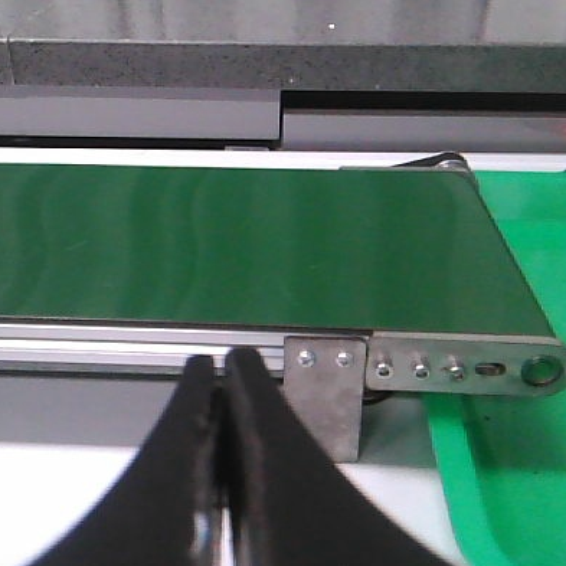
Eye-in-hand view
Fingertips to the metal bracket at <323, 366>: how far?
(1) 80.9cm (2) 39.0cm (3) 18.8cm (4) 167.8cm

(3)

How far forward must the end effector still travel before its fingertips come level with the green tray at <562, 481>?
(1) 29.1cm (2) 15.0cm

(2)

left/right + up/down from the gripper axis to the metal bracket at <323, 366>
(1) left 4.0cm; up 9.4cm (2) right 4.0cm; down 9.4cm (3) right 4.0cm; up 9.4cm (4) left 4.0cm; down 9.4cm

(2)

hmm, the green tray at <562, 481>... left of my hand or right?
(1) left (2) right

(2)

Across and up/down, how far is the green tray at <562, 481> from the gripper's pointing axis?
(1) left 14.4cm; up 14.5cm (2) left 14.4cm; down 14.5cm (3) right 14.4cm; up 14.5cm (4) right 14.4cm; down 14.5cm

(4)

